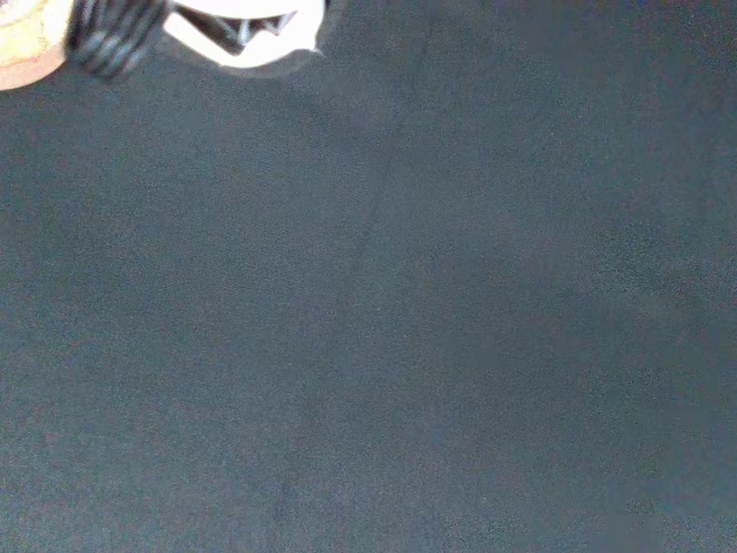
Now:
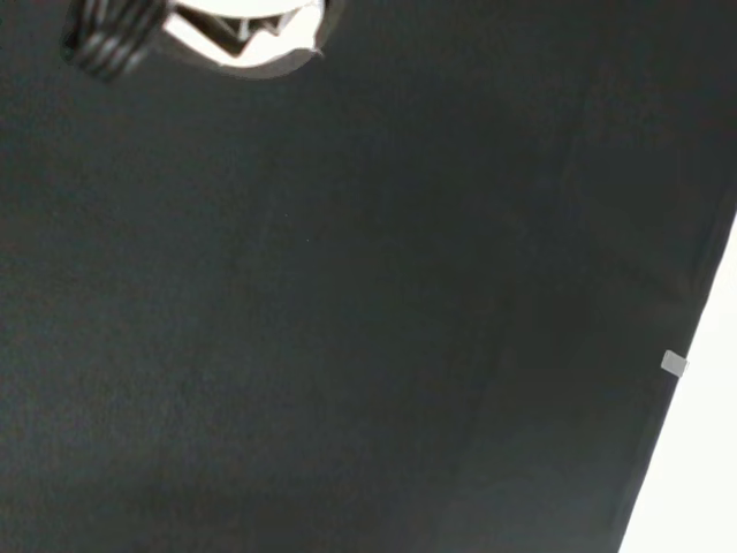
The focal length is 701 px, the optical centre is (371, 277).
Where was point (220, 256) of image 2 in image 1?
[308, 356]
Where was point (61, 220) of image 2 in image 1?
[138, 324]
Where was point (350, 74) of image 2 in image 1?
[434, 159]
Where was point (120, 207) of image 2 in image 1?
[199, 308]
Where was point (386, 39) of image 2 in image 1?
[469, 122]
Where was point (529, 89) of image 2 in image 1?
[641, 161]
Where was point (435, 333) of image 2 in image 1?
[575, 443]
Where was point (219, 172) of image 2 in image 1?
[301, 266]
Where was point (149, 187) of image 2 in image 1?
[228, 285]
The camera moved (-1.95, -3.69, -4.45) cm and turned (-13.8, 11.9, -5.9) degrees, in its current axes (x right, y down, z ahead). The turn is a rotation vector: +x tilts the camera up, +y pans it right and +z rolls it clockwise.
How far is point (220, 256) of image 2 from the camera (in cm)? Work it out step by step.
In image 1: (308, 356)
Lens distortion: small
With the camera's turn undone = (308, 356) rotated by (13.8, -11.9, 5.9) degrees = (156, 171)
Shift in y = 171 - 256 = -85 px
Pixels from centre = 171 - 277 = -106 px
Depth = (focal length * move down - pixels from centre * move ahead) / shift = (701 * (-3.69) - (-106) * (-4.45)) / (-85) = (-2586.69 - 471.7) / (-85) = -3058.39 / (-85) = 36.0 cm
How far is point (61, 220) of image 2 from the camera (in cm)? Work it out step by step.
In image 1: (138, 324)
Lens distortion: small
With the camera's turn undone = (138, 324) rotated by (13.8, -11.9, 5.9) degrees = (-40, 114)
Shift in y = 114 - 220 = -106 px
Pixels from centre = 114 - 277 = -163 px
Depth = (focal length * move down - pixels from centre * move ahead) / shift = (701 * (-3.69) - (-163) * (-4.45)) / (-106) = (-2586.69 - 725.35) / (-106) = -3312.04 / (-106) = 31.2 cm
